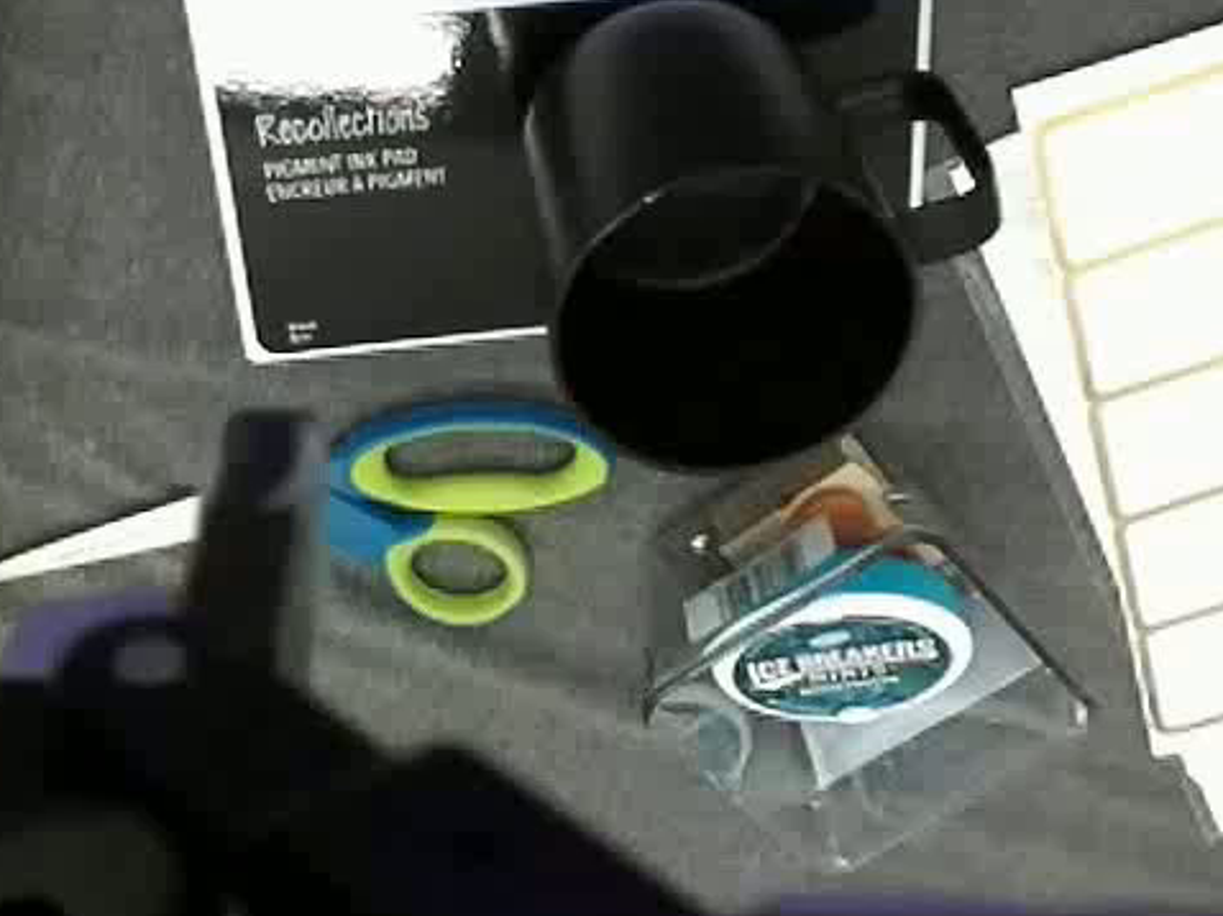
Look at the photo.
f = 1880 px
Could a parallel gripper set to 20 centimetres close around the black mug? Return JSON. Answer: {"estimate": true}
